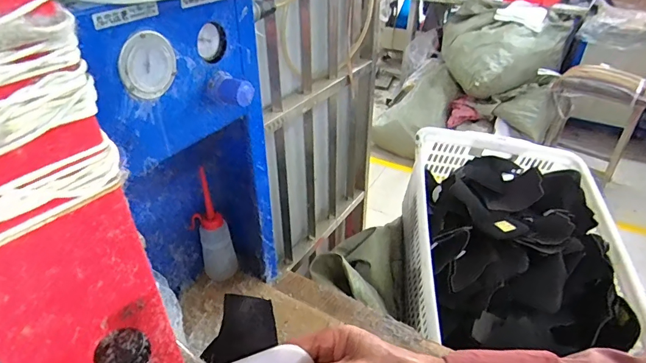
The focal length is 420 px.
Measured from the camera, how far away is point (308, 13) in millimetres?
771

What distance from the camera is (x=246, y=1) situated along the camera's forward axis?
45.4 centimetres

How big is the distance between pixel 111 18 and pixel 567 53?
2230 millimetres

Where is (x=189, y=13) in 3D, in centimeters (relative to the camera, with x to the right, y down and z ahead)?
(-12.7, -16.0, 40.0)

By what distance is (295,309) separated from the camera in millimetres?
636

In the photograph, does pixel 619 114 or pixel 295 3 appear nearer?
pixel 295 3

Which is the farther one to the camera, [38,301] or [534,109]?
[534,109]

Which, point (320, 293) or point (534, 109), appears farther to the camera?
point (534, 109)

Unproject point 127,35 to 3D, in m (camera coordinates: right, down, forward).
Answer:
(-0.163, -0.122, 0.349)

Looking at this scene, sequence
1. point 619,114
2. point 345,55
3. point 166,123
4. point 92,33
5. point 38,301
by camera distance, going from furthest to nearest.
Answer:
point 619,114 → point 345,55 → point 166,123 → point 92,33 → point 38,301

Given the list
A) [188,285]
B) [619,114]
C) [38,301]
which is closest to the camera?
[38,301]

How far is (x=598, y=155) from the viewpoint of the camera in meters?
2.08

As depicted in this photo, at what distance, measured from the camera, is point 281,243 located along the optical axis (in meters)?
0.96

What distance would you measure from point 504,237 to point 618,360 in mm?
490

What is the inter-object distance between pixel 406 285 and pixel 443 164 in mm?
321

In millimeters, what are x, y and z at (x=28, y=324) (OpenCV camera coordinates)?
(-99, 48, 142)

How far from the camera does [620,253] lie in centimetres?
78.6

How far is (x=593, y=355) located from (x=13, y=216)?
41.2 cm

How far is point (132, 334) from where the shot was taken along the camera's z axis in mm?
160

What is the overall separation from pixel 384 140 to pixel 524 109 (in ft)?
2.17

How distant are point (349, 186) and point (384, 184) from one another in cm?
85.6

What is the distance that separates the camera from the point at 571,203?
89.0 cm

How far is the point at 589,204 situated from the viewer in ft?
2.93
